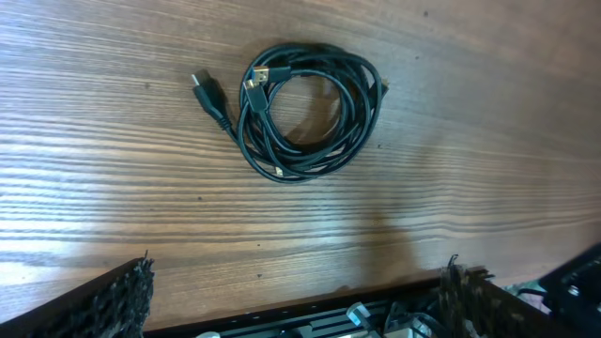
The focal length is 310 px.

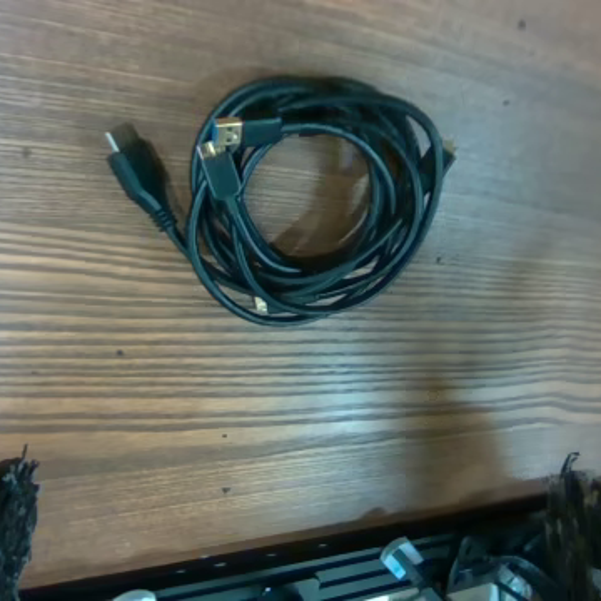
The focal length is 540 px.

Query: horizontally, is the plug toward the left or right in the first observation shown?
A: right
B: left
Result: B
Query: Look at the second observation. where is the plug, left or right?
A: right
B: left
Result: B
